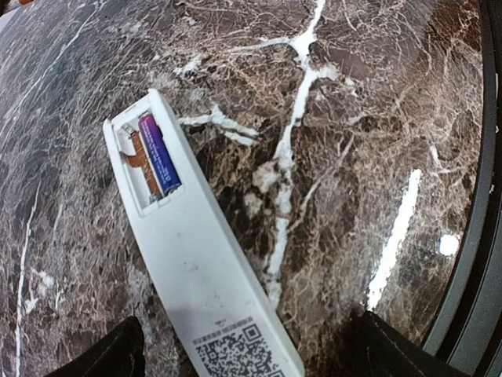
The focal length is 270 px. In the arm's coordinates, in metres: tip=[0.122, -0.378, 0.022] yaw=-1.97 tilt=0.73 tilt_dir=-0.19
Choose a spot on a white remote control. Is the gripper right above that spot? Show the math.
White remote control: at (205, 291)
Going straight down, the gripper lands at: (250, 332)
Offset right in the image ≈ -0.015 m
Offset up in the image ≈ 0.017 m
Image right, in the arm's axes = (cos(yaw), sin(yaw)) = (cos(-1.97), sin(-1.97)) = (-0.389, -0.921)
Image up, in the arm's axes = (-sin(yaw), cos(yaw)) = (0.921, -0.389)
Move = offset right · image right + offset up · image up = -0.015 · (-0.389, -0.921) + 0.017 · (0.921, -0.389) = (0.021, 0.007) m
Goal = tip + move = (0.122, -0.378) + (0.021, 0.007) = (0.143, -0.371) m
Length of the move = √(0.021² + 0.007²) = 0.022 m
Lined up (within 0.02 m)? 0.022 ≥ 0.02, so no
